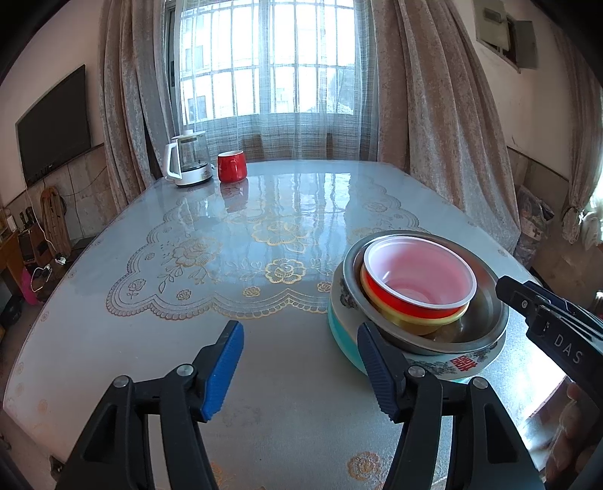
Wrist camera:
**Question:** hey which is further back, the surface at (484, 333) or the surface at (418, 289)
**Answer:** I'd go with the surface at (418, 289).

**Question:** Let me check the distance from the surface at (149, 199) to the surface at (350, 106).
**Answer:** roughly 100.8 cm

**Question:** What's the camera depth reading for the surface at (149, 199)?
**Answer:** Roughly 59.4 cm.

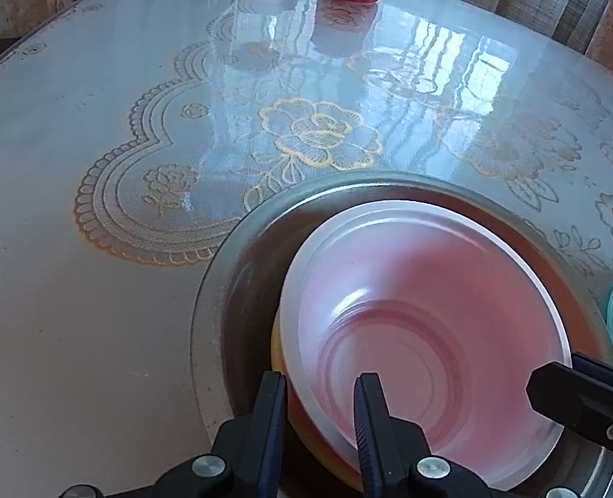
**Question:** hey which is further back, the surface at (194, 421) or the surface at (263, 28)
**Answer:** I'd go with the surface at (263, 28).

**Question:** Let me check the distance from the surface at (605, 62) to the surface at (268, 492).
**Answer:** roughly 119.7 cm

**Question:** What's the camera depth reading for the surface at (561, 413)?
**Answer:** Roughly 11.7 cm.

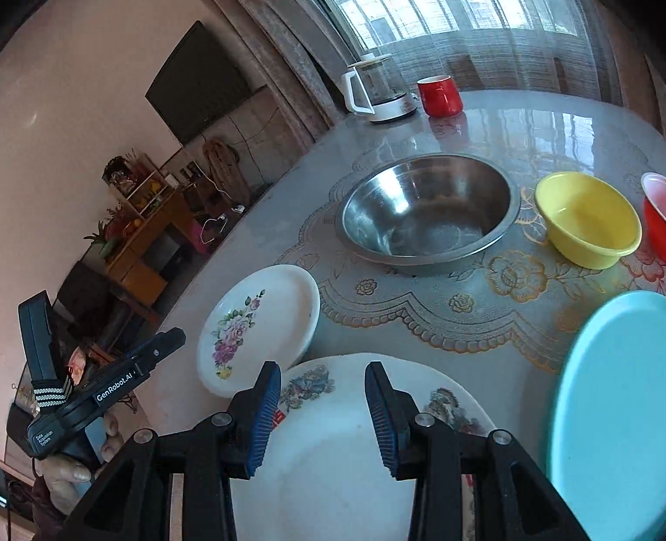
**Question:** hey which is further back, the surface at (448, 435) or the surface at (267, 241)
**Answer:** I'd go with the surface at (267, 241).

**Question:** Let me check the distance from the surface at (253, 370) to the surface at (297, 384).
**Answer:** roughly 8.4 cm

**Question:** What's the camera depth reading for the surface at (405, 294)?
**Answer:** Roughly 23.0 cm.

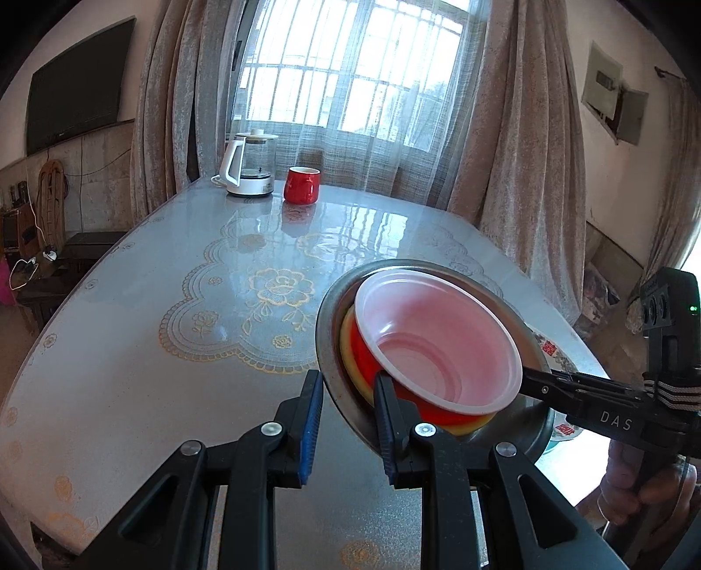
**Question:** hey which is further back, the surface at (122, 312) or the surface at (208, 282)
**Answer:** I'd go with the surface at (208, 282).

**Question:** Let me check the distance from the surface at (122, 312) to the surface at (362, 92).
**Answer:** roughly 121.9 cm

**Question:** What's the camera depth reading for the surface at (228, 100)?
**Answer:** Roughly 76.5 cm.

